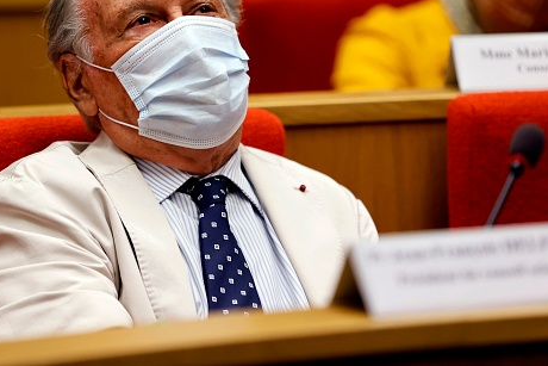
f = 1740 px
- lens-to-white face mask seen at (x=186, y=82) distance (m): 2.13
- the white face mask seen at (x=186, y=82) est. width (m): 0.16
